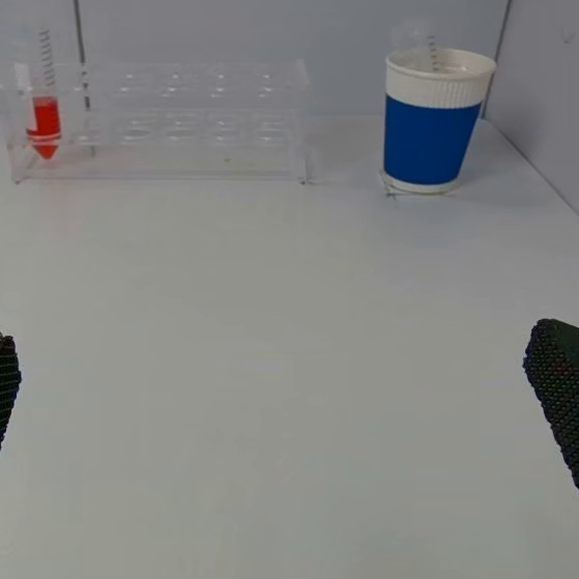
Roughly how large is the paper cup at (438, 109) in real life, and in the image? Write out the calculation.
Actual size ≈ 11.0 cm
Endpoints: (436, 192), (441, 47)
Apparent size = √((441 − 436)² + (192 − 47)²) = 145 px
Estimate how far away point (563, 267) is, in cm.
43.1
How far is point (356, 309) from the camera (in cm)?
39.1
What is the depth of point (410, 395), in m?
0.33
